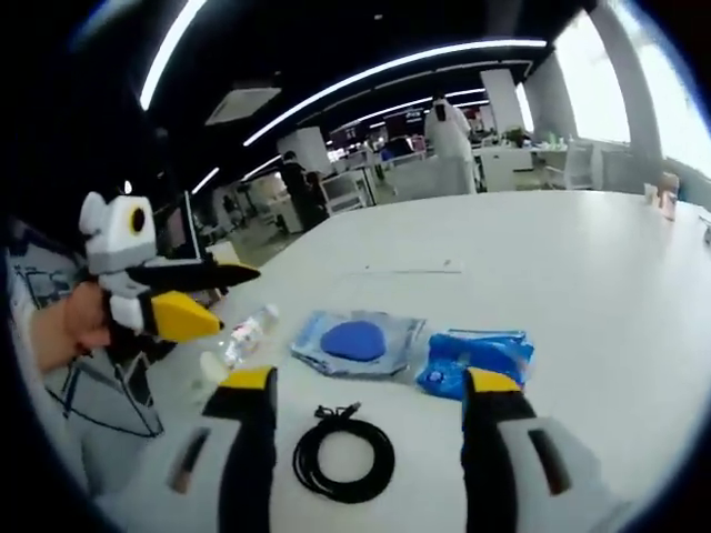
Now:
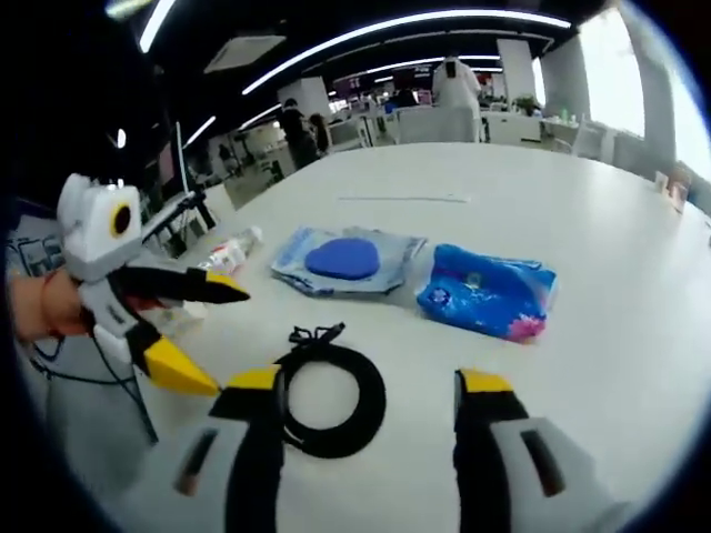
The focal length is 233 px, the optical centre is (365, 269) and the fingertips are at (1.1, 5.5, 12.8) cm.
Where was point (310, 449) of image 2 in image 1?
[335, 496]
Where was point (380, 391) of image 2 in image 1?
[390, 454]
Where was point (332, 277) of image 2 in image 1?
[345, 358]
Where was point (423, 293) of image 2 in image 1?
[422, 374]
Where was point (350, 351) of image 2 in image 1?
[365, 423]
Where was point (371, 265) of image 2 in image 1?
[378, 348]
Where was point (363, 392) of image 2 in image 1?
[377, 455]
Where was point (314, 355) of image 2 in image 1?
[336, 426]
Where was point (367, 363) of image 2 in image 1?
[379, 432]
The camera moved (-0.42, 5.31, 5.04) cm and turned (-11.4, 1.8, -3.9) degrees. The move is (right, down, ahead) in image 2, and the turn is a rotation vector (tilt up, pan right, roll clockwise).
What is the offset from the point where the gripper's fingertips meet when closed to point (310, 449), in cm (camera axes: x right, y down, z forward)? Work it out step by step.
Match in image 1: (335, 496)
Lens distortion: too large to triangulate
Estimated depth: about 13.4 cm
Right of the camera: about -4.1 cm
Down from the camera: about 13.6 cm
From the fingertips = (right, down, depth) - fingertips = (-4.1, 13.6, 13.4) - (1.1, 5.5, 12.8) = (-5.2, 8.1, 0.6) cm
If I closed now, would that point be between the fingertips? no
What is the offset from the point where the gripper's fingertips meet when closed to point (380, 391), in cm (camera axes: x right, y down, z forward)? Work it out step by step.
Match in image 1: (390, 454)
Lens distortion: too large to triangulate
Estimated depth: about 16.6 cm
Right of the camera: about 1.2 cm
Down from the camera: about 9.6 cm
From the fingertips = (right, down, depth) - fingertips = (1.2, 9.6, 16.6) - (1.1, 5.5, 12.8) = (0.1, 4.1, 3.8) cm
If I closed now, would that point be between the fingertips? no
